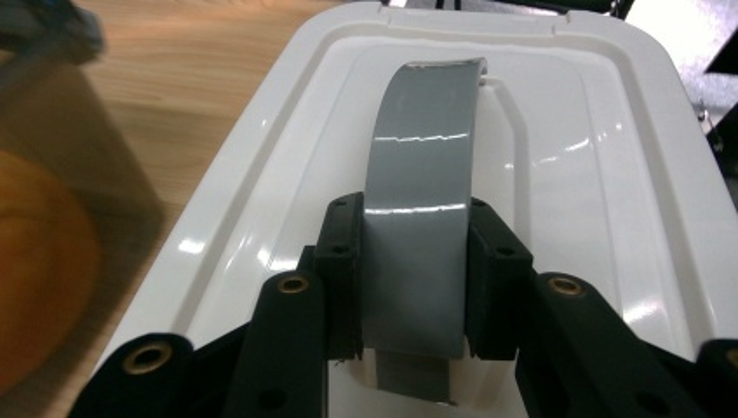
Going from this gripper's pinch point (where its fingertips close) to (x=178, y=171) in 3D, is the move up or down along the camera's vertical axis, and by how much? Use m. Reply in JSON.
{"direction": "up", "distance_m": 0.033}

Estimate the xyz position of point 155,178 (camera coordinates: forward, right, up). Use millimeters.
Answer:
(268, -151, 21)

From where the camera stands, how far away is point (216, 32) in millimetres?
383

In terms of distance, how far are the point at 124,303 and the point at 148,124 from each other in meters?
0.156

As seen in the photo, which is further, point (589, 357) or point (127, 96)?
point (127, 96)

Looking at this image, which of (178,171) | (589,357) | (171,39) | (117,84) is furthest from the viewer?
(171,39)

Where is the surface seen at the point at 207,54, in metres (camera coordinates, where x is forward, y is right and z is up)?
(0.359, -0.153, 0.147)

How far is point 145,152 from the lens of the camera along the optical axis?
284 millimetres

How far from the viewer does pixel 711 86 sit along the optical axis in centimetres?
122.8

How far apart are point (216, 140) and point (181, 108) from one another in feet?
0.179

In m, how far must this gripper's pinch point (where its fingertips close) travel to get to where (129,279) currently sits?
0.189

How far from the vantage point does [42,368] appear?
0.194 m

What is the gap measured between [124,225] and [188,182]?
49 mm

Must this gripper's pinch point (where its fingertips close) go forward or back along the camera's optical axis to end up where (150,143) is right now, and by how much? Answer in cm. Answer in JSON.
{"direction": "forward", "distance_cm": 17.8}

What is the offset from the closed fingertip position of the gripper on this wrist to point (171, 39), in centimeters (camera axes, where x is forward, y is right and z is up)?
(26.6, -20.7, 17.7)

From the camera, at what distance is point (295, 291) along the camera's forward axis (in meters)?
0.069

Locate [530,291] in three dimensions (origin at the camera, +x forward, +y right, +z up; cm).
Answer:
(7.3, 3.1, -1.6)

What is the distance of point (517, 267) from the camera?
0.245 ft

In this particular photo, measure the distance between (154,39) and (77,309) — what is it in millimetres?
290

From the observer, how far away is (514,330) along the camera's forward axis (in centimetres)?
7.9

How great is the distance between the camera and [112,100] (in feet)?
1.061

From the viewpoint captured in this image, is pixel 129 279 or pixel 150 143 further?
pixel 150 143

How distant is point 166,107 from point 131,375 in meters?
0.315

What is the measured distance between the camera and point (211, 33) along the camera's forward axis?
382mm

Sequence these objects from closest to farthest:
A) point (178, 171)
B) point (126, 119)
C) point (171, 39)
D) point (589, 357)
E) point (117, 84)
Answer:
point (589, 357) → point (178, 171) → point (126, 119) → point (117, 84) → point (171, 39)

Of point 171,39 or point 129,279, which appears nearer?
point 129,279

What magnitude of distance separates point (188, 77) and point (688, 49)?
1711 millimetres
